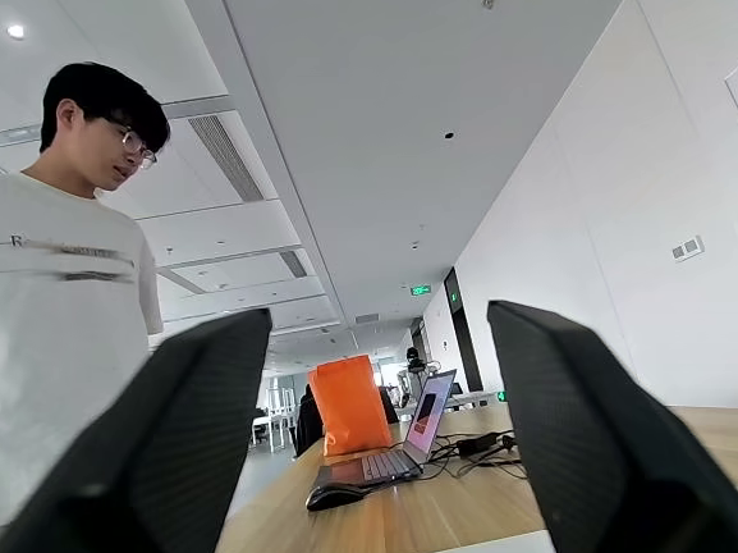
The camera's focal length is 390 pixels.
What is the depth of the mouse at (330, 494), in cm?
77.3
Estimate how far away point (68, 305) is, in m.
0.762
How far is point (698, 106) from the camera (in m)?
1.376
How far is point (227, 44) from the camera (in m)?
1.585
